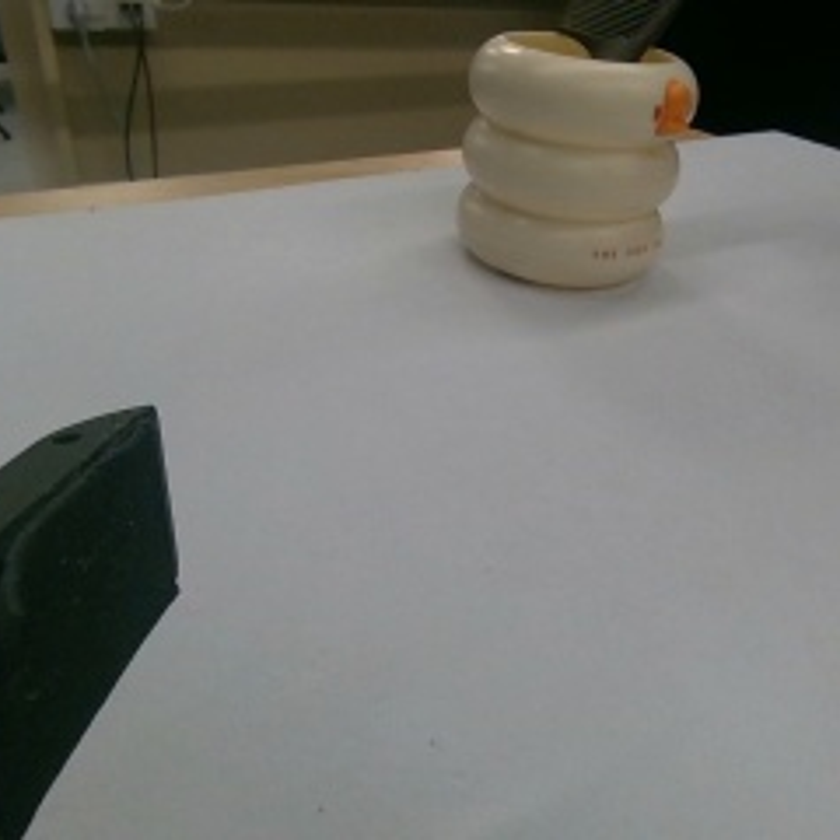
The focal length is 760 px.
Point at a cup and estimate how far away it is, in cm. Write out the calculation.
Location: (582, 117)
Edges: (550, 285), (588, 57)
Span in pixels = sqrt((588 - 550)^2 + (285 - 57)^2) = 231 px
Real span: about 9.6 cm
Distance = focal length * real span / span in pixels = 760 * 9.6 / 231 = 31.6 cm
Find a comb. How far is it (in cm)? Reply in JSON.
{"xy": [621, 40], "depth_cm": 33.8}
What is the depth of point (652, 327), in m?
0.332
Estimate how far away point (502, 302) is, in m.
0.339
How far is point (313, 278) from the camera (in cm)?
34.3
